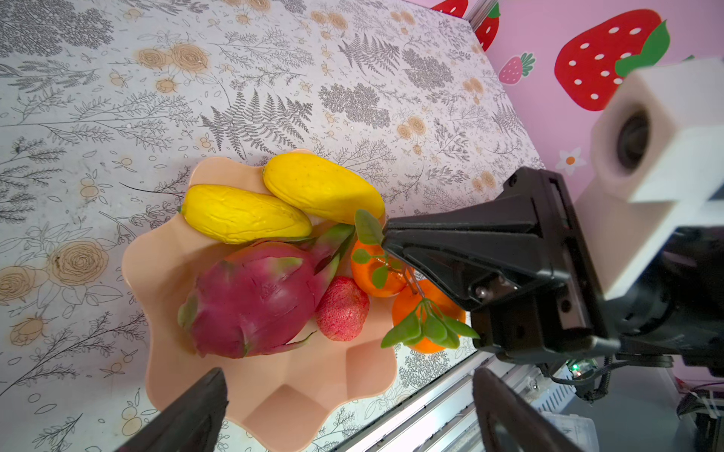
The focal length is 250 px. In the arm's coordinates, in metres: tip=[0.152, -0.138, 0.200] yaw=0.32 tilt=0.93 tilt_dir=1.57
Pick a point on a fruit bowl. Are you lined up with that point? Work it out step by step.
Fruit bowl: pixel (287, 390)
Going straight down, the gripper lands at: (278, 361)
Error right in the image: about 0.010 m
Error up in the image: about -0.021 m
Image right, in the arm's axes = (cos(yaw), sin(yaw)) = (cos(0.32), sin(0.32)) = (0.949, 0.315)
Image up, in the arm's axes = (-sin(yaw), cos(yaw)) = (-0.315, 0.949)
Move = error right * image right + error up * image up = 0.010 * (0.949, 0.315) + (-0.021) * (-0.315, 0.949) = (0.016, -0.017) m
Target = tip + move = (0.152, -0.138) + (0.016, -0.017) = (0.168, -0.155) m
Distance to move = sqrt(0.016^2 + (-0.017)^2) = 0.023 m
Lined up (within 0.02 m)? 0.023 >= 0.02, so no
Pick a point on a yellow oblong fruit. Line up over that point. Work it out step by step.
Yellow oblong fruit: pixel (235, 215)
Going straight down, the gripper lands at: (278, 361)
Error right in the image: about -0.056 m
Error up in the image: about 0.110 m
Image right, in the arm's axes = (cos(yaw), sin(yaw)) = (cos(0.32), sin(0.32)) = (0.949, 0.315)
Image up, in the arm's axes = (-sin(yaw), cos(yaw)) = (-0.315, 0.949)
Move = error right * image right + error up * image up = -0.056 * (0.949, 0.315) + 0.110 * (-0.315, 0.949) = (-0.088, 0.087) m
Target = tip + move = (0.152, -0.138) + (-0.088, 0.087) = (0.064, -0.051) m
Distance to move = sqrt((-0.088)^2 + 0.087^2) = 0.124 m
Lined up before the move (within 0.02 m)? 0.124 >= 0.02, so no
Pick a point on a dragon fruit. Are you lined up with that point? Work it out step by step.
Dragon fruit: pixel (252, 302)
Going straight down, the gripper lands at: (278, 361)
Error right in the image: about -0.033 m
Error up in the image: about 0.039 m
Image right, in the arm's axes = (cos(yaw), sin(yaw)) = (cos(0.32), sin(0.32)) = (0.949, 0.315)
Image up, in the arm's axes = (-sin(yaw), cos(yaw)) = (-0.315, 0.949)
Move = error right * image right + error up * image up = -0.033 * (0.949, 0.315) + 0.039 * (-0.315, 0.949) = (-0.044, 0.027) m
Target = tip + move = (0.152, -0.138) + (-0.044, 0.027) = (0.108, -0.111) m
Distance to move = sqrt((-0.044)^2 + 0.027^2) = 0.052 m
Lined up (within 0.02 m)? 0.052 >= 0.02, so no
